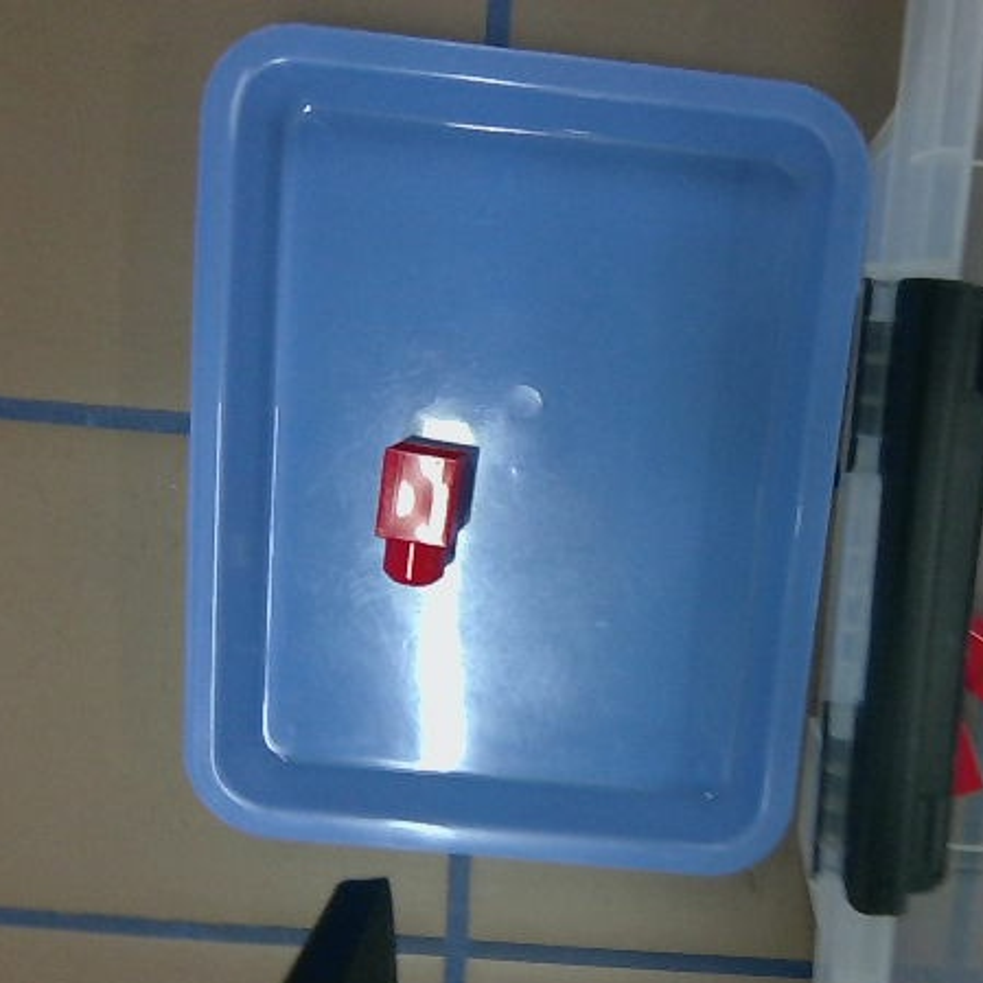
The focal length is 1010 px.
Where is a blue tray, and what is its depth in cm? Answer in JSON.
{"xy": [633, 287], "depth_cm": 41.7}
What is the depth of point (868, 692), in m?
0.31
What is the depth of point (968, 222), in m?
0.41
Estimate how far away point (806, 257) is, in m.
0.40
